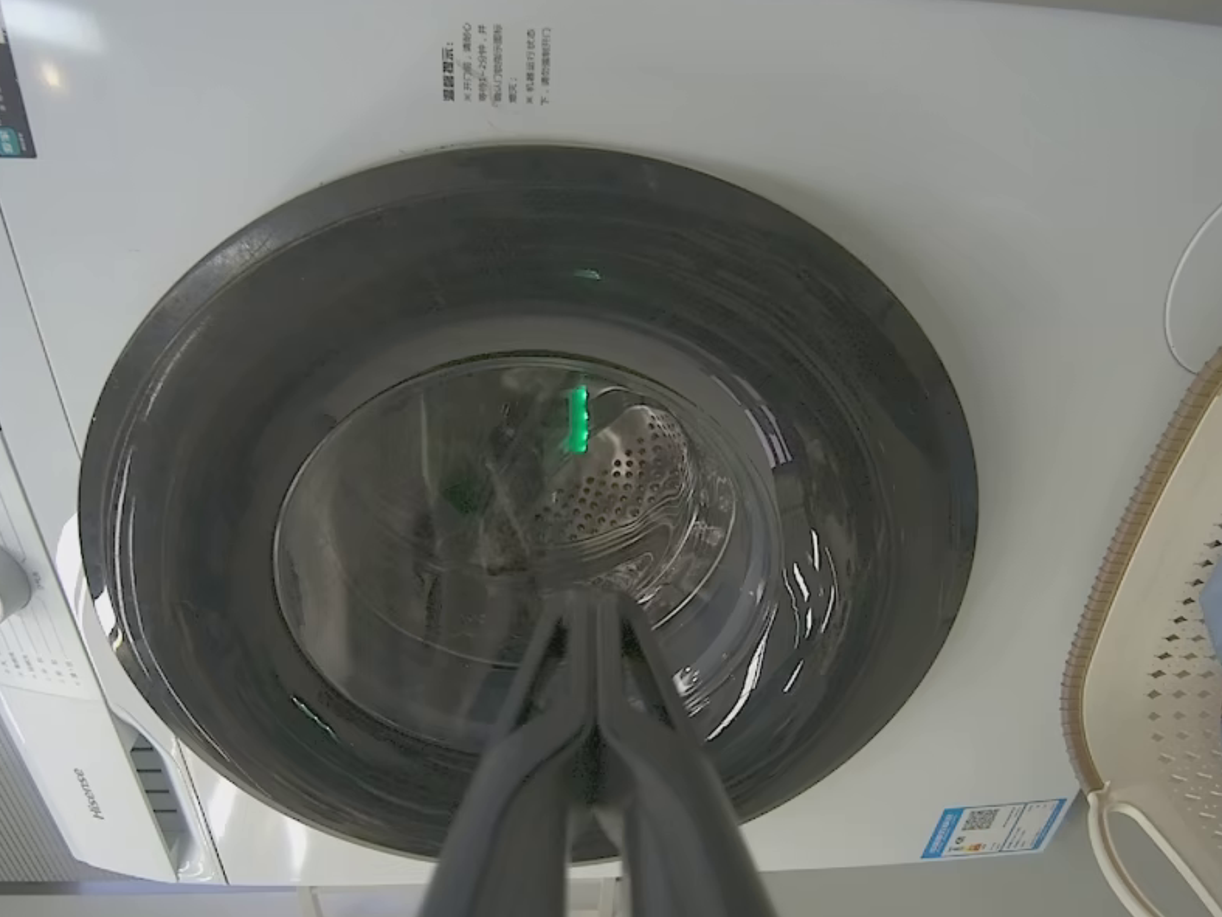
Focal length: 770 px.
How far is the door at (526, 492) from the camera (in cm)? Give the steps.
True span: about 41.5 cm
Opposite edges: (82, 546), (968, 439)
Span in pixels = sqrt((968 - 82)^2 + (546 - 439)^2) = 892 px
Depth = focal length * true span / span in pixels = 770 * 41.5 / 892 = 35.8 cm
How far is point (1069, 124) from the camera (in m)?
0.320
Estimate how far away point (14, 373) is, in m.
0.358
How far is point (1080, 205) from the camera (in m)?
0.338
